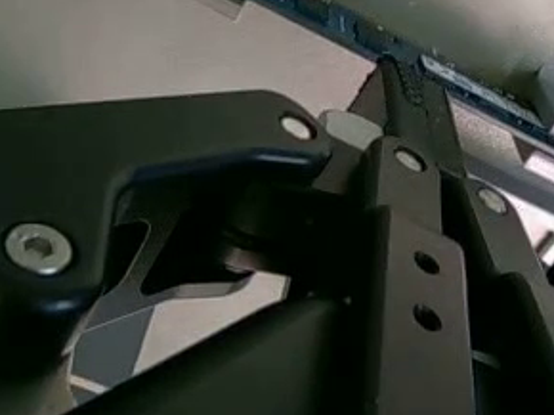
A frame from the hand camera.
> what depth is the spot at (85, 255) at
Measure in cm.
I'd say 8.0 cm.
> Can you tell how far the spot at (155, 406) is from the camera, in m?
The spot at (155, 406) sits about 0.072 m away.
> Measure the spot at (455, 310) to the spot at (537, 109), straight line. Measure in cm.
Roughly 10.7 cm in a straight line.
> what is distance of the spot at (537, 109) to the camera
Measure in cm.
About 18.1 cm.
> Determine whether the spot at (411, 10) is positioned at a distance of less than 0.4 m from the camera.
Yes.
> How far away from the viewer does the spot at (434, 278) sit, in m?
It's about 0.094 m away.
